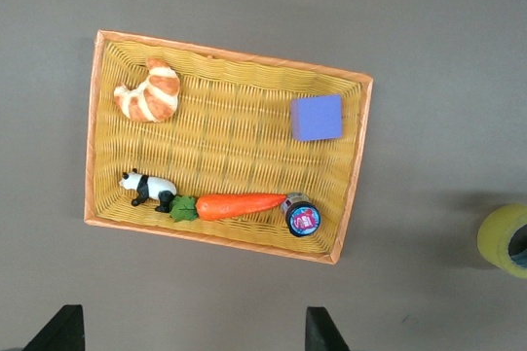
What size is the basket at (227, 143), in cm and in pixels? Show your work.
Actual size ≈ 39.7 cm
Edge pixels: (88, 125), (358, 169)
Size in the image = √((358 − 88)² + (169 − 125)²) = 274 px
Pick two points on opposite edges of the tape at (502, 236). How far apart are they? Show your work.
Actual size ≈ 9.9 cm
Edge pixels: (502, 207), (502, 268)
Size in the image = 268 − 207 = 61 px
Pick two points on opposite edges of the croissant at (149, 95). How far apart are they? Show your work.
Actual size ≈ 9.7 cm
Edge pixels: (127, 116), (175, 72)
Size in the image = √((175 − 127)² + (116 − 72)²) = 65 px
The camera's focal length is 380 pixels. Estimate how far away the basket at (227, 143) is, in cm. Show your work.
Distance from the camera = focal length × actual size / size in the image = 380 × 39.7 / 274 = 55.1 cm
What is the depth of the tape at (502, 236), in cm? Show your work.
Distance from the camera = focal length × actual size / size in the image = 380 × 9.9 / 61 = 61.7 cm
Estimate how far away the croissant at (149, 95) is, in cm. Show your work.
Distance from the camera = focal length × actual size / size in the image = 380 × 9.7 / 65 = 56.7 cm
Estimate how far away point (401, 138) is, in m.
0.603
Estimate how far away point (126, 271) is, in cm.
65.5
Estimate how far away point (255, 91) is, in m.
0.592
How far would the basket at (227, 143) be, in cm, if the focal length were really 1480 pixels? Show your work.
Distance from the camera = focal length × actual size / size in the image = 1480 × 39.7 / 274 = 214.4 cm
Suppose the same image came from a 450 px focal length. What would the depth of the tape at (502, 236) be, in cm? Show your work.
Distance from the camera = focal length × actual size / size in the image = 450 × 9.9 / 61 = 73.0 cm
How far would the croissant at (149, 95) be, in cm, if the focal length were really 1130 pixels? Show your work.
Distance from the camera = focal length × actual size / size in the image = 1130 × 9.7 / 65 = 168.6 cm
